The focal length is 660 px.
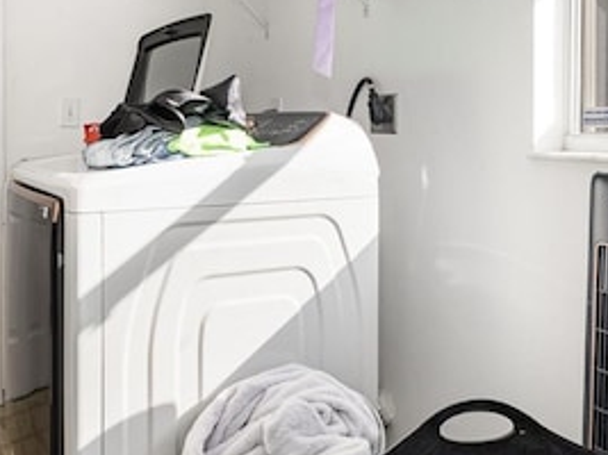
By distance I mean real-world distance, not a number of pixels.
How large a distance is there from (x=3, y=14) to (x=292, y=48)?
118 centimetres

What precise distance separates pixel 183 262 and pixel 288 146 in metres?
0.33

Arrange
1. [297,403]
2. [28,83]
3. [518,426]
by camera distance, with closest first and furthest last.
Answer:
[518,426], [297,403], [28,83]

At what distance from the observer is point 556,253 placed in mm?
1518

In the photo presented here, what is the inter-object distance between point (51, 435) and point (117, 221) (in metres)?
0.45

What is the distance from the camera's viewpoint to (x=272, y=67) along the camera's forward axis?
2.48 m

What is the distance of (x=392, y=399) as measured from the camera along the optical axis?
78.6 inches

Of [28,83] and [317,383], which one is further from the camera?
[28,83]

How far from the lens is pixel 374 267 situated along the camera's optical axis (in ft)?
5.16

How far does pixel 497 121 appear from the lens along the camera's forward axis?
1608mm

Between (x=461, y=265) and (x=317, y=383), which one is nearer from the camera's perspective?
(x=317, y=383)

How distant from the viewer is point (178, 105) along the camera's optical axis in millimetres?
1374

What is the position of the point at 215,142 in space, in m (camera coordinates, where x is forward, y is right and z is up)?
(1.37, -0.19, 0.18)

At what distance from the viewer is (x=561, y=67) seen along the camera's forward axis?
1.53 metres

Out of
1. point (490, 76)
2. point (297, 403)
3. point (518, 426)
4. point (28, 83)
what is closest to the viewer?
point (518, 426)

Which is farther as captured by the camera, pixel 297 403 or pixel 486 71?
pixel 486 71

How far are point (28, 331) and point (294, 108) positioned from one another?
1248 mm

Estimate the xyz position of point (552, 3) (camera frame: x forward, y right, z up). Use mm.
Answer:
(1503, 541, 505)

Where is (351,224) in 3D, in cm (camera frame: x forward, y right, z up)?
(151, 10, 2)

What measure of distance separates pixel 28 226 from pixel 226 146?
482mm

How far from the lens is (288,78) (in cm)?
239

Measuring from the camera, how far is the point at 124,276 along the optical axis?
1217mm

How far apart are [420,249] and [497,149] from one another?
0.36 metres
